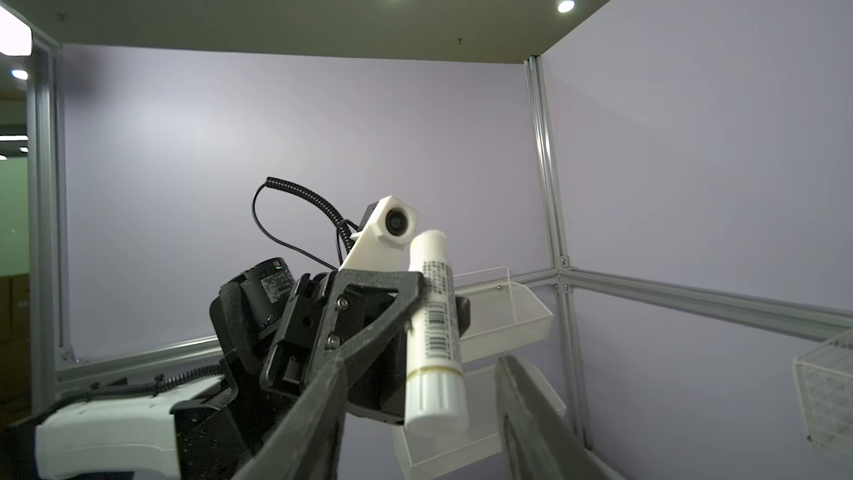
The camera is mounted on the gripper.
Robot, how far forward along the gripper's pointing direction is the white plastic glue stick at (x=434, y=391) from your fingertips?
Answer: 16 millimetres
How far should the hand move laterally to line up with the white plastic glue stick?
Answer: Right 6 millimetres
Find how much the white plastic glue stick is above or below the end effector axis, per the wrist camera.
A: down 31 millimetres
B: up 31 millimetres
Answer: A
